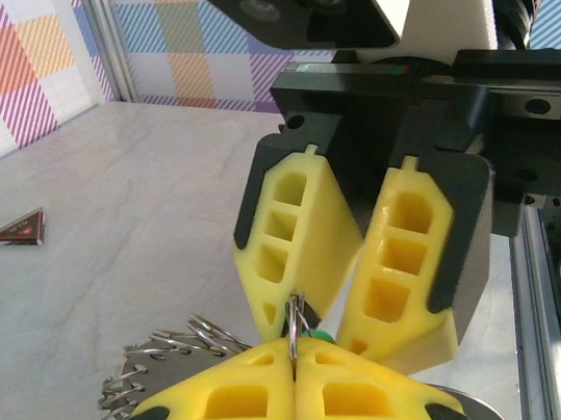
| Euclidean the surface at 211,182–the surface at 435,264 | 449 millimetres |
| camera distance the surface at 204,269 minus the surface at 435,264 | 298 millimetres |
| the surface at 359,117 range from camera | 129 millimetres |
| camera depth of the surface at 217,188 | 511 millimetres |
| further back: the surface at 211,182 or the surface at 198,287 | The surface at 211,182 |
